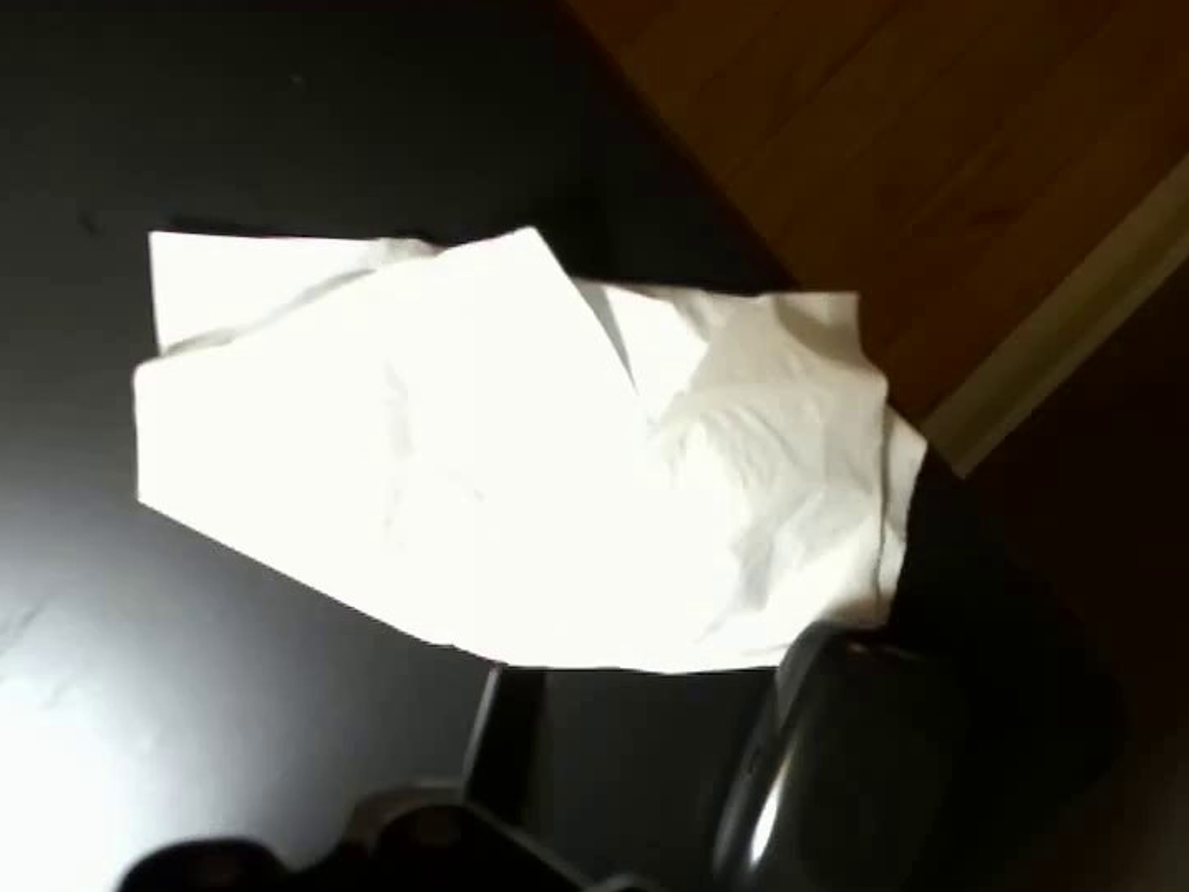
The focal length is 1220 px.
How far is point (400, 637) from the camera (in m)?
0.328
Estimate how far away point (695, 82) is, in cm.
96.5
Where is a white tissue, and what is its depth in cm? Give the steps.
Pixel: (577, 471)
Opposite edges: (138, 369), (905, 524)
Span in the image = √((905 - 138)² + (524 - 369)²) = 783 px
True span ≈ 20.6 cm
Distance from the camera = focal length · true span / span in the image = 1220 · 20.6 / 783 = 32.1 cm
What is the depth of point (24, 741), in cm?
31.5
